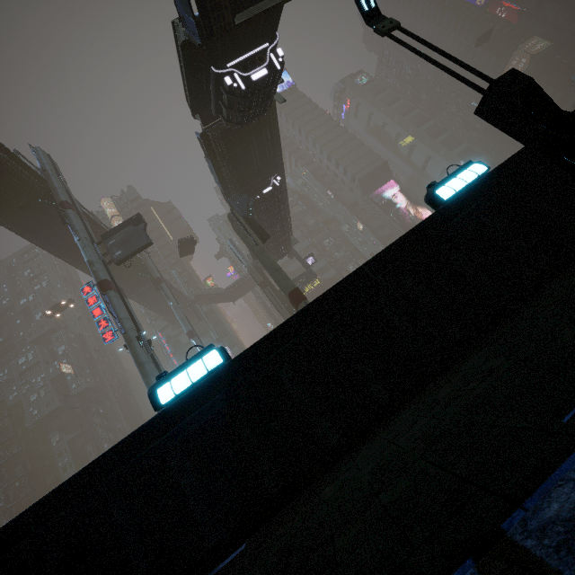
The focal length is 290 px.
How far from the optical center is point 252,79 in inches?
539

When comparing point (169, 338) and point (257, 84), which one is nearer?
point (257, 84)

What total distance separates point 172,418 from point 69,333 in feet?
250

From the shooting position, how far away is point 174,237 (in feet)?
245

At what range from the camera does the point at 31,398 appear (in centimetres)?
5788

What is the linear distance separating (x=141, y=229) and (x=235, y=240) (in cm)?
4412

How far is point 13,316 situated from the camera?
68.5 meters

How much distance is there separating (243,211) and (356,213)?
53.8 metres

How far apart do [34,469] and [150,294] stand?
43128mm

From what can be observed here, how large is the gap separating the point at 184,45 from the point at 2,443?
78.3m

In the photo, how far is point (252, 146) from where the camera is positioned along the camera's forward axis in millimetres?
20953

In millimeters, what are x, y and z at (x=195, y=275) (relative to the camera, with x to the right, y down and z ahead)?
(-24384, -3212, 76125)

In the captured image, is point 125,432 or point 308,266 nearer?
point 308,266

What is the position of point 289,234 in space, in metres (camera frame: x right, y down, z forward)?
(0.25, -5.95, 32.00)

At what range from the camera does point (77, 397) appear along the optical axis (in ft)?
189

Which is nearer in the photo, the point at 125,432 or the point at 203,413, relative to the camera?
the point at 203,413

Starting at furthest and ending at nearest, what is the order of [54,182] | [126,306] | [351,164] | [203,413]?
[351,164], [54,182], [126,306], [203,413]

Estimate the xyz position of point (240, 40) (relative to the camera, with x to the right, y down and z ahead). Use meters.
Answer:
(-2.17, -11.37, 13.25)

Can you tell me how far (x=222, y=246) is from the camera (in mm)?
76250

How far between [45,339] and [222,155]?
71222mm

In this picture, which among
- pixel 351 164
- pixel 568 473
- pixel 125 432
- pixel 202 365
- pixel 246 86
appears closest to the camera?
pixel 568 473

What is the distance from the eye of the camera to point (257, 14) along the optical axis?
11688mm

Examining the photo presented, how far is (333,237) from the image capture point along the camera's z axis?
64500 millimetres
